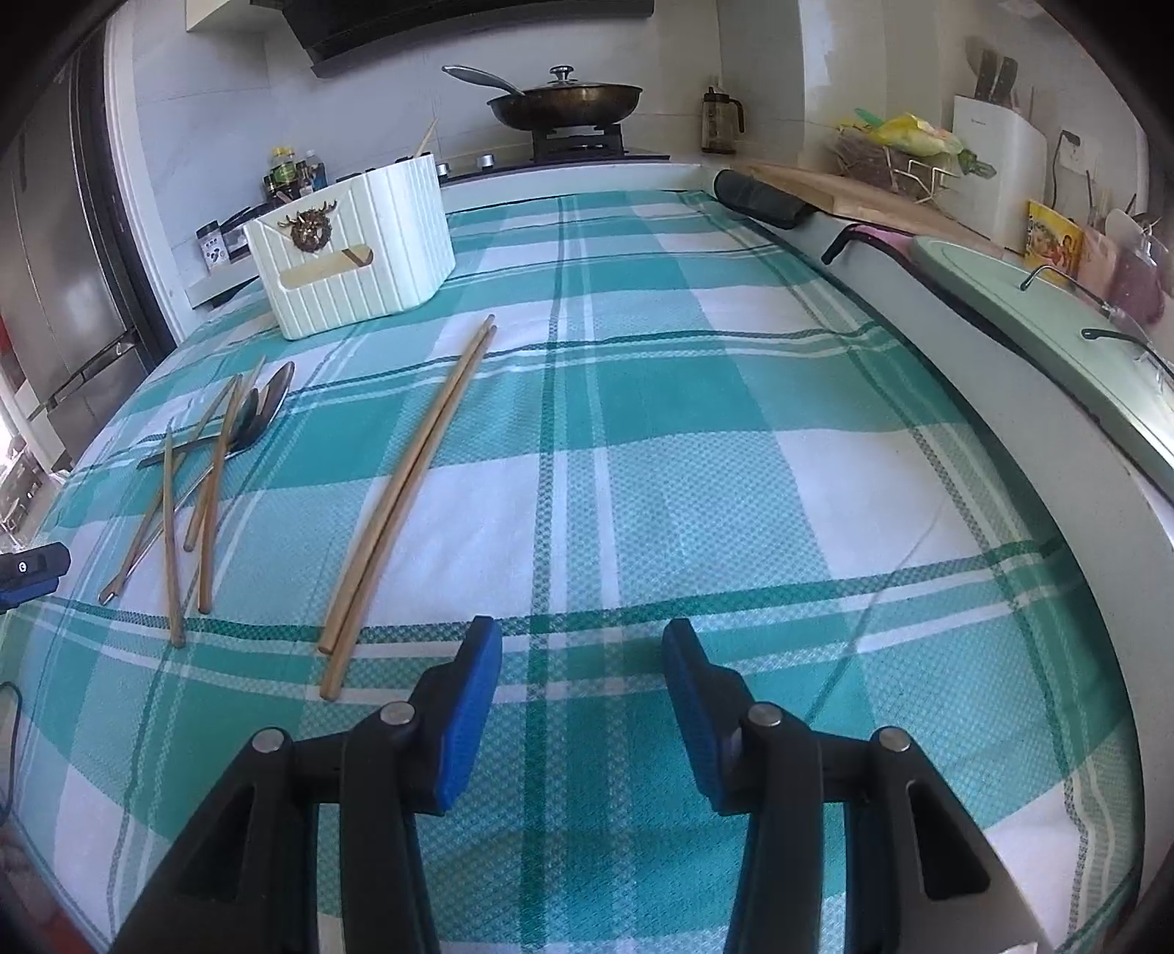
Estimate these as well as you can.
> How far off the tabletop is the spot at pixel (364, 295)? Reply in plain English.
It's 2.3 cm up.
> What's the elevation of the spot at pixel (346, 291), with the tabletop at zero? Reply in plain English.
Its height is 3.1 cm.
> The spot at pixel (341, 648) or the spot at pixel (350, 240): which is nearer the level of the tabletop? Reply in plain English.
It's the spot at pixel (341, 648).
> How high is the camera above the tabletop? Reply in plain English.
The camera is at 12.3 cm.
